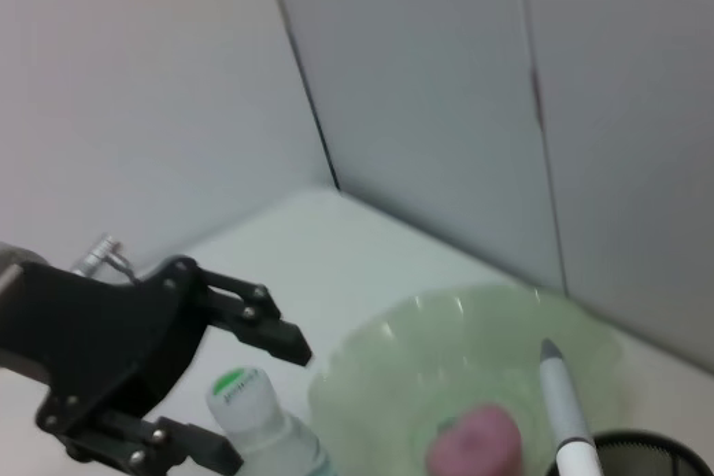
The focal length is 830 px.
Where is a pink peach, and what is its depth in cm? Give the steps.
Position in the image: (473, 446)
Edges: (428, 449), (522, 449)
Span in the image = 522 − 428 = 94 px
Real span ≈ 6.1 cm
Distance from the camera = focal length × real span ÷ span in the image = 830 × 6.1 ÷ 94 = 53.9 cm
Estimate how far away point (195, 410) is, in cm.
69.1
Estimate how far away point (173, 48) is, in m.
0.850
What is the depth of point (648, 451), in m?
0.433
